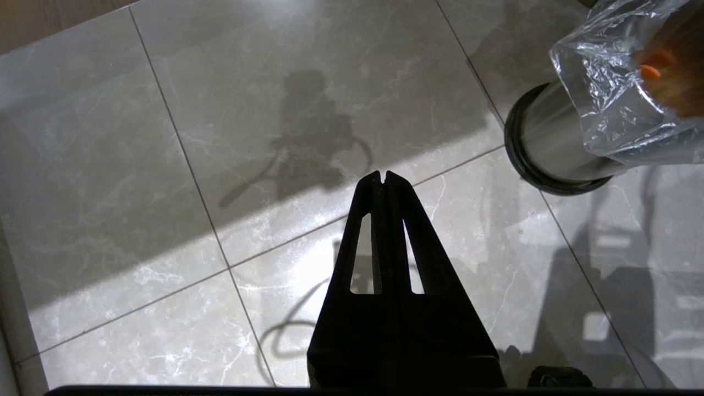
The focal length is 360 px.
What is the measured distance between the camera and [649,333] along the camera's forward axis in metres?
0.661

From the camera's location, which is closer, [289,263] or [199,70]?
[289,263]

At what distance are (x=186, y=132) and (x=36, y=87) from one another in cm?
34.2

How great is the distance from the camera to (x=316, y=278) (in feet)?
2.235

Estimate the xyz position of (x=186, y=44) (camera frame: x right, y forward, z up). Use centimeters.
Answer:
(-35.5, 76.7, 34.3)

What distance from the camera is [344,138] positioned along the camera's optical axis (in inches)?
28.79

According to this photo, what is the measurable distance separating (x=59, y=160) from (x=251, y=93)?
1.343ft

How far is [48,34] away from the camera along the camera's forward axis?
77.5 cm

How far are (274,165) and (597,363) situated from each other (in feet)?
2.325

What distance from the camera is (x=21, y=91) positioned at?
0.751 metres

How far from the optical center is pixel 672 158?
0.403 m

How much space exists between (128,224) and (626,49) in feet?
2.733

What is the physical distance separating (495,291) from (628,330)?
0.830 feet

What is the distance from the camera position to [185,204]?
70.5 cm

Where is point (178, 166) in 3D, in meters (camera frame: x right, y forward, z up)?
(-0.347, 0.718, 0.074)

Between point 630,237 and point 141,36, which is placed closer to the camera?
point 630,237

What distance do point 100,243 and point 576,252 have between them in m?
0.921

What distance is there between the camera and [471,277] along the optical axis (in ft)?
2.235

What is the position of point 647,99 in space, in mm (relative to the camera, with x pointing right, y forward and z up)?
(332, 400, 117)

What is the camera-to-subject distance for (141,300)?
678 mm

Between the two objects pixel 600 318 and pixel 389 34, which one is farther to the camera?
pixel 389 34
